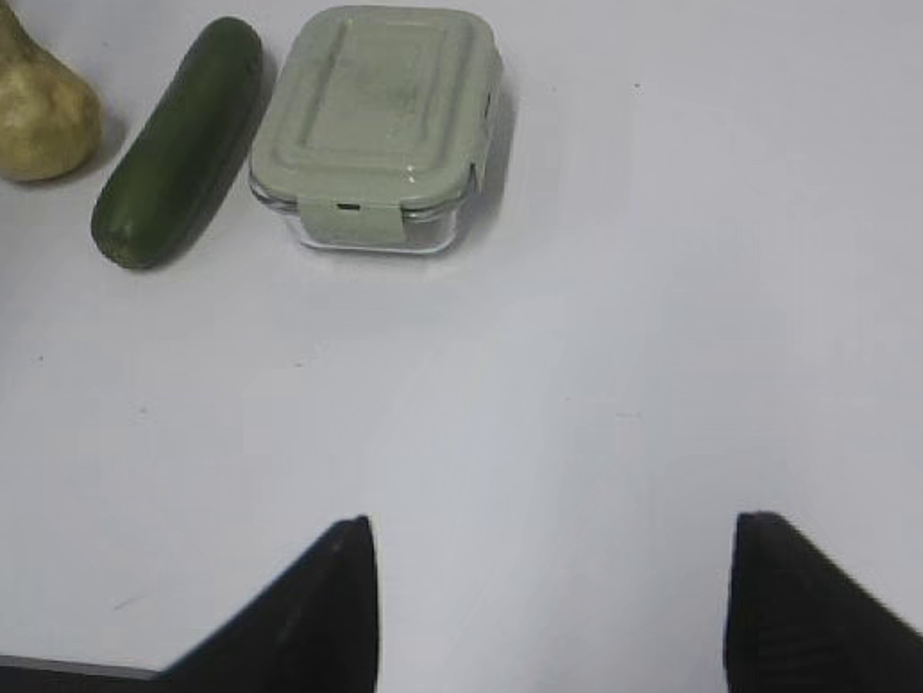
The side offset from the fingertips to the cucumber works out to 6.8 in left.
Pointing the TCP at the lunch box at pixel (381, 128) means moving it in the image up.
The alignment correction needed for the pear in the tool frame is 9.7 in left and 0.9 in up.
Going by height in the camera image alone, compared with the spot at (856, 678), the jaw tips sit higher.
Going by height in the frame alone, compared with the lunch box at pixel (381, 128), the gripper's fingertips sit lower.
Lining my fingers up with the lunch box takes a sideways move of 2.8 in left.
